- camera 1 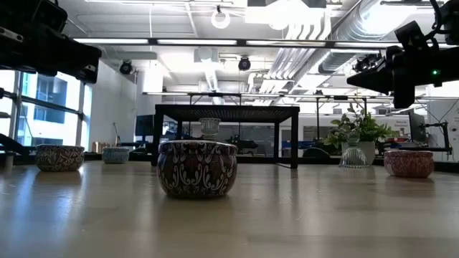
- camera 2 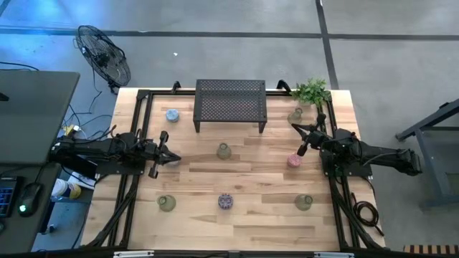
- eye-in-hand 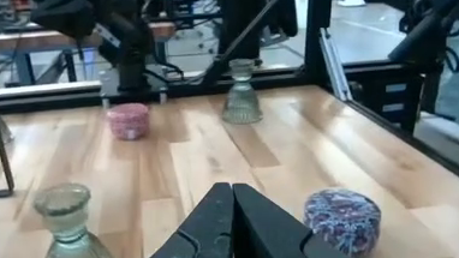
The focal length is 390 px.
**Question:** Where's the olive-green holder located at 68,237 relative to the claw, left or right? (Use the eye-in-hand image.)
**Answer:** left

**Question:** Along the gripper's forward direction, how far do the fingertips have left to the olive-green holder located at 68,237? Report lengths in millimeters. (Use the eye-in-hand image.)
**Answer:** 142

